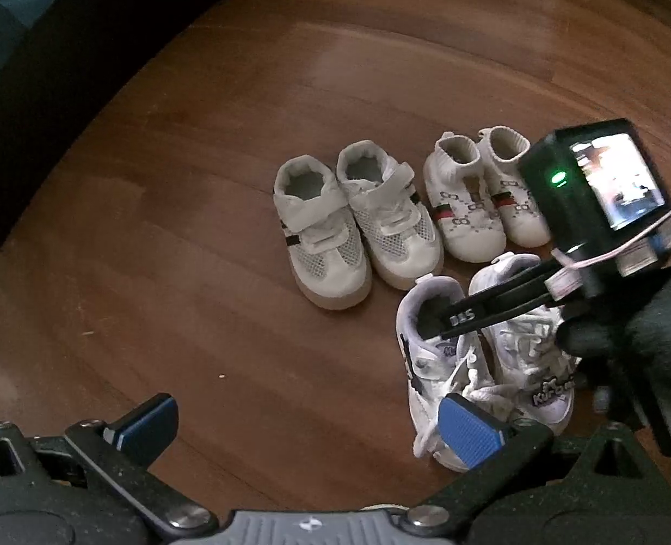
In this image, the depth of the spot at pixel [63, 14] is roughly 0.418 m.
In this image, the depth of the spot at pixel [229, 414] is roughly 0.366 m.
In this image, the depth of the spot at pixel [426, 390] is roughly 0.303 m.
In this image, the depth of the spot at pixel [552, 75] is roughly 0.512 m.
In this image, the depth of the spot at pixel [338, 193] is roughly 0.384 m.
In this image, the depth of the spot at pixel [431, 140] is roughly 0.471 m.
